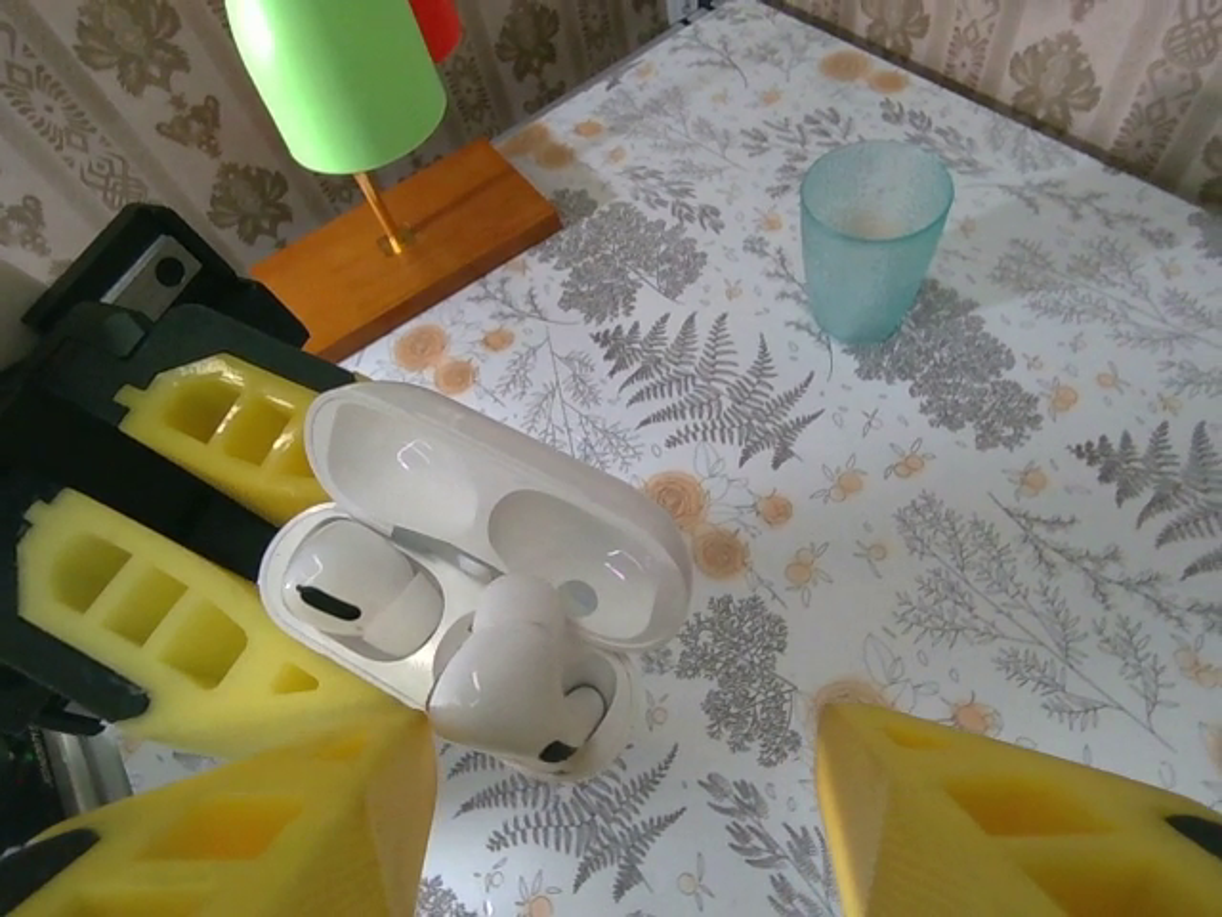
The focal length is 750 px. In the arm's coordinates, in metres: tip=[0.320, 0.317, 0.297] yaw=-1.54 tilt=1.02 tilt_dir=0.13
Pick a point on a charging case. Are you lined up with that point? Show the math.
Charging case: pixel (472, 497)
Going straight down, the gripper lands at: (721, 879)
Gap right in the picture: about -0.019 m
Gap up in the picture: about 0.031 m
Picture right, in the arm's axes = (cos(yaw), sin(yaw)) = (cos(-1.54), sin(-1.54)) = (0.031, -1.000)
Picture up, in the arm's axes = (-sin(yaw), cos(yaw)) = (1.000, 0.031)
Move = gap right * picture right + gap up * picture up = -0.019 * (0.031, -1.000) + 0.031 * (1.000, 0.031) = (0.030, 0.020) m
Goal = tip + move = (0.320, 0.317) + (0.030, 0.020) = (0.350, 0.337) m
Distance to move = sqrt(0.030^2 + 0.020^2) = 0.036 m
Lined up (within 0.02 m)? 0.036 >= 0.02, so no
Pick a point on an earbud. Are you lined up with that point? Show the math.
Earbud: pixel (510, 698)
Going straight down, the gripper lands at: (721, 879)
Gap right in the picture: about -0.013 m
Gap up in the picture: about 0.003 m
Picture right, in the arm's axes = (cos(yaw), sin(yaw)) = (cos(-1.54), sin(-1.54)) = (0.031, -1.000)
Picture up, in the arm's axes = (-sin(yaw), cos(yaw)) = (1.000, 0.031)
Move = gap right * picture right + gap up * picture up = -0.013 * (0.031, -1.000) + 0.003 * (1.000, 0.031) = (0.003, 0.013) m
Goal = tip + move = (0.320, 0.317) + (0.003, 0.013) = (0.323, 0.330) m
Distance to move = sqrt(0.003^2 + 0.013^2) = 0.013 m
Lined up (within 0.02 m)? 0.013 < 0.02, so yes
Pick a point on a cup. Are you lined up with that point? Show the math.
Cup: pixel (875, 195)
Going straight down, the gripper lands at: (721, 879)
Gap right in the picture: about 0.120 m
Gap up in the picture: about 0.328 m
Picture right, in the arm's axes = (cos(yaw), sin(yaw)) = (cos(-1.54), sin(-1.54)) = (0.031, -1.000)
Picture up, in the arm's axes = (-sin(yaw), cos(yaw)) = (1.000, 0.031)
Move = gap right * picture right + gap up * picture up = 0.120 * (0.031, -1.000) + 0.328 * (1.000, 0.031) = (0.332, -0.110) m
Goal = tip + move = (0.320, 0.317) + (0.332, -0.110) = (0.652, 0.207) m
Distance to move = sqrt(0.332^2 + (-0.110)^2) = 0.350 m
Lined up (within 0.02 m)? 0.350 >= 0.02, so no
